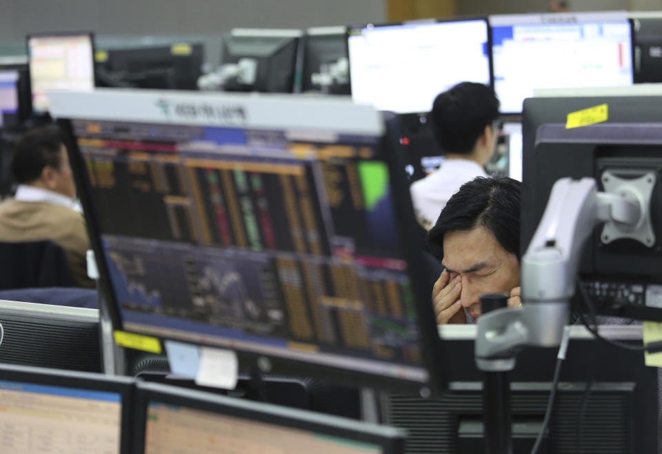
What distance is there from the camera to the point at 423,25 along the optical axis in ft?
23.5

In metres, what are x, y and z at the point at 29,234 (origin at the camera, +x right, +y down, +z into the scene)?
(-1.14, 0.03, 7.05)

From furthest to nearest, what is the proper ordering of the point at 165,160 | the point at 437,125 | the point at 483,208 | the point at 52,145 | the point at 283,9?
the point at 283,9 → the point at 52,145 → the point at 437,125 → the point at 483,208 → the point at 165,160

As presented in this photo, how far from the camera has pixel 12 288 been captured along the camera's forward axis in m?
6.56

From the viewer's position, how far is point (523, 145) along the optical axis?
2605 mm

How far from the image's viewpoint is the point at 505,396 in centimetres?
224

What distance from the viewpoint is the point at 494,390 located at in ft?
7.34

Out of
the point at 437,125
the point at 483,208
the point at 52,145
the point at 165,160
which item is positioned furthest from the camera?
the point at 52,145

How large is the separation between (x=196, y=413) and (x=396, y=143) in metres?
0.56

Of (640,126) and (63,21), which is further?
(63,21)

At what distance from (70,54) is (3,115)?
52 centimetres

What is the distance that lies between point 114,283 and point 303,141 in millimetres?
599

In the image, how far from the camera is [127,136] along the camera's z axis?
2.25 meters

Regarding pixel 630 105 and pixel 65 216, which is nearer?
pixel 630 105

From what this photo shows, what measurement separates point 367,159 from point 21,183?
6.20 meters

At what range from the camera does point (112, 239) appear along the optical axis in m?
2.41

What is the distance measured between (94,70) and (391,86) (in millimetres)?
2741

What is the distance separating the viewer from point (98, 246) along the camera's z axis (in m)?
2.45

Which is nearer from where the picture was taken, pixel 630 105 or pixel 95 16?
pixel 630 105

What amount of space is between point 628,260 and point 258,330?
497 mm

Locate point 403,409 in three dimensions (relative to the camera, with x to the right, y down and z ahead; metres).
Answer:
(0.10, 0.25, 2.56)

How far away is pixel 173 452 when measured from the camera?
238cm

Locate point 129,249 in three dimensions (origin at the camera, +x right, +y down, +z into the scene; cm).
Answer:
(-26, 3, 237)
